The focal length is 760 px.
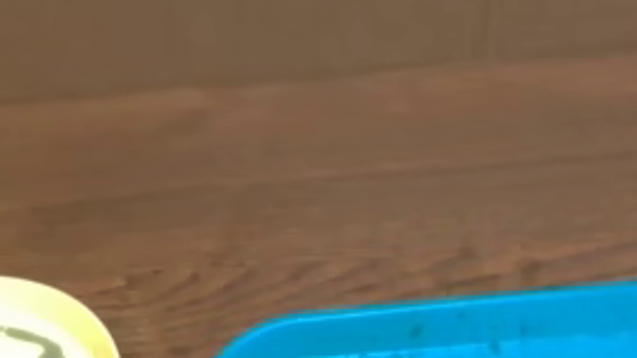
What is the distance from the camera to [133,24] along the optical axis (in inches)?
23.40

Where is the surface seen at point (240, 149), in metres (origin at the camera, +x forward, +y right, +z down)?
(0.518, -0.055, -0.020)

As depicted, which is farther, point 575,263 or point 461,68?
point 461,68

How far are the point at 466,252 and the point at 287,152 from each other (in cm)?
15.3

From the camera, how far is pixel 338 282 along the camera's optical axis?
39.1 cm

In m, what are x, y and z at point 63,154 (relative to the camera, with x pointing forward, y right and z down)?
(0.527, -0.184, -0.018)

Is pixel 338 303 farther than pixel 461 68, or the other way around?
pixel 461 68

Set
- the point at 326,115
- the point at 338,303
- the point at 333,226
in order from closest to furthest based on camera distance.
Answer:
the point at 338,303 → the point at 333,226 → the point at 326,115

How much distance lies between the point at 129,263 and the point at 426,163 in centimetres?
19.8

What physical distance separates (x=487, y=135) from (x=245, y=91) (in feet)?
0.635

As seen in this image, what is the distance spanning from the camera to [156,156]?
0.517 m

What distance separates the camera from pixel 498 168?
481mm

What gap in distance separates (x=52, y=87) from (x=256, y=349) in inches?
14.91

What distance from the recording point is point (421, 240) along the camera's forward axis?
0.421m

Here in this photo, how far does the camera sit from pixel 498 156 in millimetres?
496

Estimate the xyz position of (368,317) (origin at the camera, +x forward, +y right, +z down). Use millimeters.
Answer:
(342, 21, 62)

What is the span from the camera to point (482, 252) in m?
0.409

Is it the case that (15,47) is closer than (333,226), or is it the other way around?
(333,226)

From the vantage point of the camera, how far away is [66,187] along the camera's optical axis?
1.599ft

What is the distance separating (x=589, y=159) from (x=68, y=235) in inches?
12.65

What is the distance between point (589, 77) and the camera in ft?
1.934

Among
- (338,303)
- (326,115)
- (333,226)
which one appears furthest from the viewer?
(326,115)

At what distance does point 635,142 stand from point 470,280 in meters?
0.182
